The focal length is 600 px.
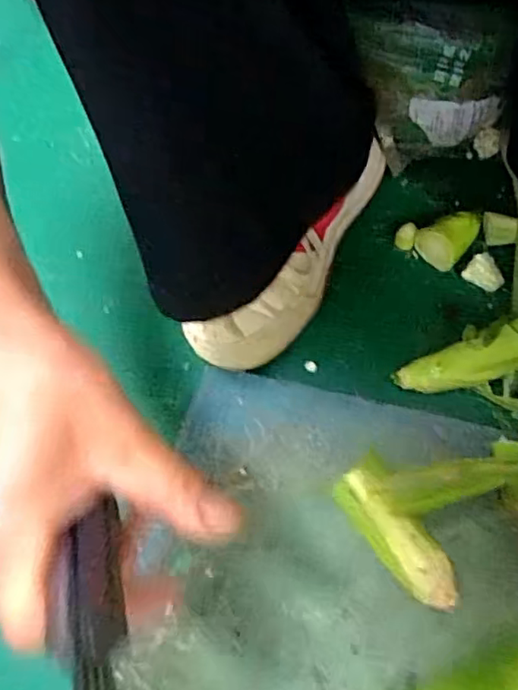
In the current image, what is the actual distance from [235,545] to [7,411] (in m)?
0.221

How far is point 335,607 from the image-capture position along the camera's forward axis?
37.9cm

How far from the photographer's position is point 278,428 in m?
0.435

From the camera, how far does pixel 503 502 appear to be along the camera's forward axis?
0.380m

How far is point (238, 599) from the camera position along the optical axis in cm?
39.0

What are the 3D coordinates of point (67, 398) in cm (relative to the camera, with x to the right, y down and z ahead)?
(-6.3, 1.9, 22.9)

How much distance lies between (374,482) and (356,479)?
0.039ft

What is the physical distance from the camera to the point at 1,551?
8.35 inches

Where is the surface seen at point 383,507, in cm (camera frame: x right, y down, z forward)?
(8.0, 10.0, 35.9)

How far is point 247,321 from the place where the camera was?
44.6 cm

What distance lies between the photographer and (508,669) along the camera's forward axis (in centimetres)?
24.2

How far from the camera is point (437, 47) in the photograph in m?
0.430

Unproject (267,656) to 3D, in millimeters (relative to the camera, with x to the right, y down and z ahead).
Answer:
(11, 192, 376)

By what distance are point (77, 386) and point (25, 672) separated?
10.19 inches

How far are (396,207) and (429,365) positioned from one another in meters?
0.162

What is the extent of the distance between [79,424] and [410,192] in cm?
39.1

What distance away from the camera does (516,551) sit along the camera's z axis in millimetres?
377
